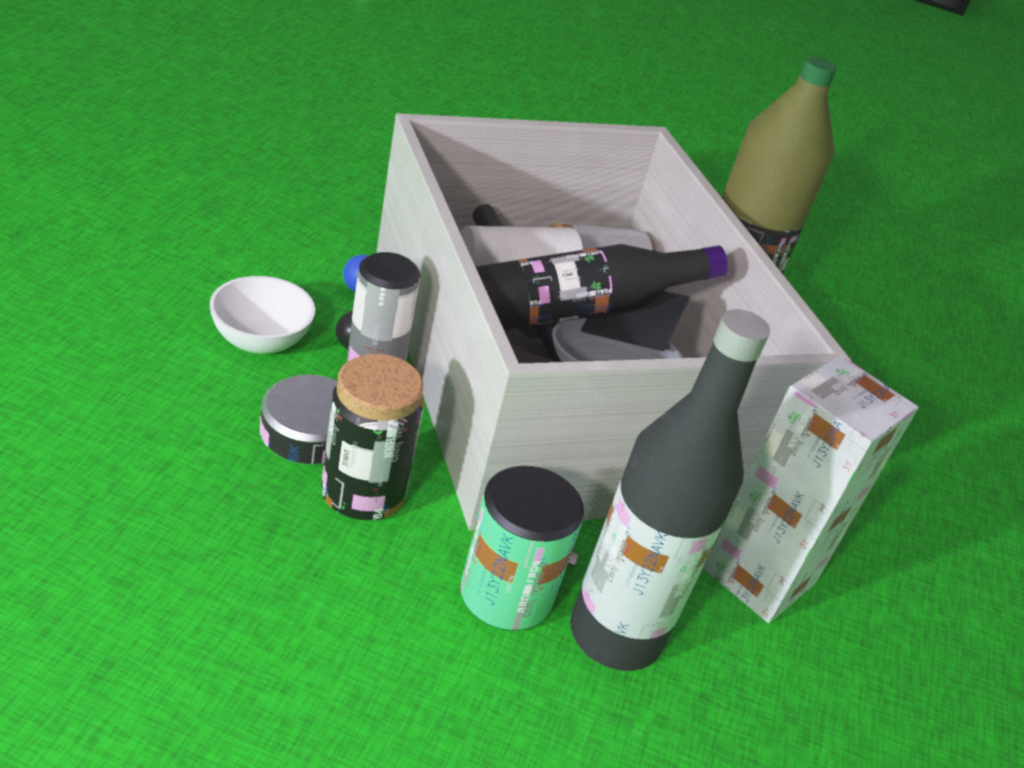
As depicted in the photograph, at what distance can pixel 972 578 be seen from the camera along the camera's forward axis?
0.95 m

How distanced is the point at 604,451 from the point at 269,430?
0.915ft

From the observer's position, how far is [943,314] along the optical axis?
130.5cm

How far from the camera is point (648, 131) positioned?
113.7 centimetres

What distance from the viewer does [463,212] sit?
1.14 metres

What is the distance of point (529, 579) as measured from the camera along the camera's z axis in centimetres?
76.2

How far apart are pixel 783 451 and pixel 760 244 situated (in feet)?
1.10

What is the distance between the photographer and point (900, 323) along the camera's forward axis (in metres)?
1.27

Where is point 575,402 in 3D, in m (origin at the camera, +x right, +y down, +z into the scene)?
(0.049, 0.014, 0.809)

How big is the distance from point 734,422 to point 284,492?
15.18 inches

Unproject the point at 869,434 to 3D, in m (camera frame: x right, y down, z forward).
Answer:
(0.250, 0.035, 0.740)

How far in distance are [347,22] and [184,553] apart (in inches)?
42.40

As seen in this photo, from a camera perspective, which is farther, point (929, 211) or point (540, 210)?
point (929, 211)

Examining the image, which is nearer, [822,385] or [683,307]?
[822,385]

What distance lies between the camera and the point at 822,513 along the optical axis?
78.4 centimetres

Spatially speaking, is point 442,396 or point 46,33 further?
point 46,33

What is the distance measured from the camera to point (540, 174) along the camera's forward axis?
3.719 ft
